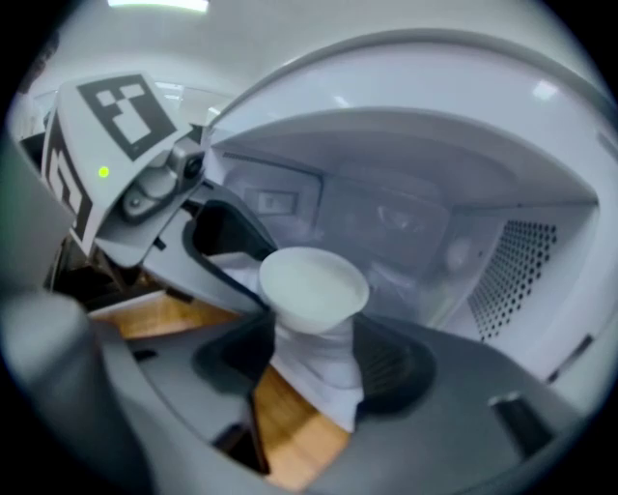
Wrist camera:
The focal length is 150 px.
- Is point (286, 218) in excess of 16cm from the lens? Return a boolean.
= True
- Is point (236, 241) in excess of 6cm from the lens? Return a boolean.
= True
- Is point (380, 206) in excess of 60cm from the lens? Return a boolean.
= False
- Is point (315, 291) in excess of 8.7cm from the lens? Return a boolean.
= True
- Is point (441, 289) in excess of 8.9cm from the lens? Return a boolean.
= True
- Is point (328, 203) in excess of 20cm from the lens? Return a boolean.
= True
